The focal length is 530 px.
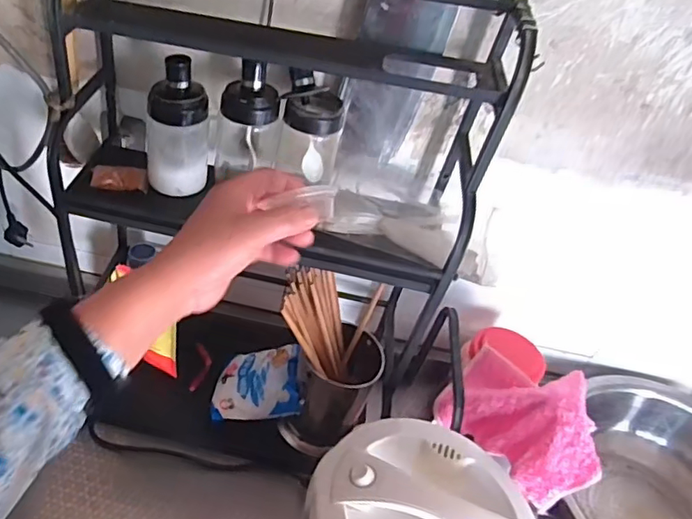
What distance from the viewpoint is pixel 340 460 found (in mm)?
521

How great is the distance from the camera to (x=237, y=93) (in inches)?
20.81

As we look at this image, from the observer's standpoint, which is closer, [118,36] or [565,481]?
[118,36]

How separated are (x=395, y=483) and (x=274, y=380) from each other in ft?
0.788

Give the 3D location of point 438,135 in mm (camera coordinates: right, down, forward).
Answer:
(93, -136, 625)

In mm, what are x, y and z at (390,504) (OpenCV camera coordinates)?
(34, 223, 498)

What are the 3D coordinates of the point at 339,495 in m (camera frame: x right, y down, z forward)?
(-0.012, 0.217, 0.494)

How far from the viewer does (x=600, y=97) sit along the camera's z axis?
59.4 centimetres

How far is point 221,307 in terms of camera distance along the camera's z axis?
0.872 meters

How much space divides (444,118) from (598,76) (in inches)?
5.54

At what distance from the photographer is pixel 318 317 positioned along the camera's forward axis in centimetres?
62.8

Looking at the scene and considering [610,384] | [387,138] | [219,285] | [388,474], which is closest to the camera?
[219,285]

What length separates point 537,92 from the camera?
0.580 meters

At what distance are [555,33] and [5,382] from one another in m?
0.551

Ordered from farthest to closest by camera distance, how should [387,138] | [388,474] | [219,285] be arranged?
[387,138] → [388,474] → [219,285]

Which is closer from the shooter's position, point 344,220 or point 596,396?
point 344,220

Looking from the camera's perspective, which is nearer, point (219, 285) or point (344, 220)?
point (219, 285)

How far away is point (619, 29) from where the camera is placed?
552mm

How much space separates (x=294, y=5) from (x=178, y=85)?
143mm

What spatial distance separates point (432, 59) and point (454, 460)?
38.8 cm

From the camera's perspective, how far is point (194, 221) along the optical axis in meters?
0.383

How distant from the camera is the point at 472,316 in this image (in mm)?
813

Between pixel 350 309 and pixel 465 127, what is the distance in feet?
1.127
